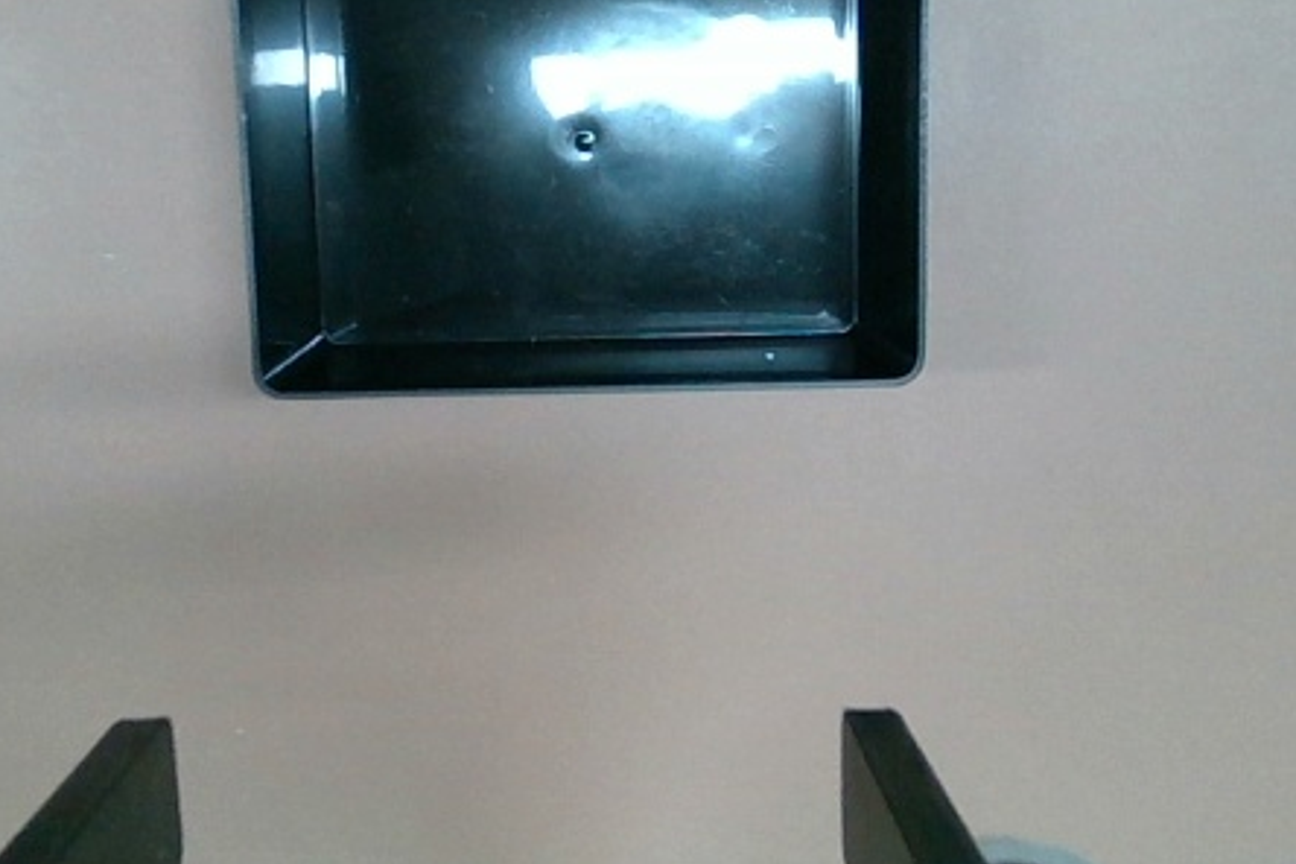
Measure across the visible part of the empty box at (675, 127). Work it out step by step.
Physical size: about 33.4 cm
Opposite edges: (242, 138), (919, 121)
Apparent size = sqrt((919 - 242)^2 + (138 - 121)^2) = 677 px
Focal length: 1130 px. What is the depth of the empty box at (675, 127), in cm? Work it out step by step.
Depth = focal length * physical size / apparent size = 1130 * 33.4 / 677 = 55.7 cm
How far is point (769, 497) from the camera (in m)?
0.648
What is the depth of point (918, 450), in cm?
64.2
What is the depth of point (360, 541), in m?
0.658
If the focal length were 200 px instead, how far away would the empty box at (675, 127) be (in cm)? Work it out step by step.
Depth = focal length * physical size / apparent size = 200 * 33.4 / 677 = 9.9 cm
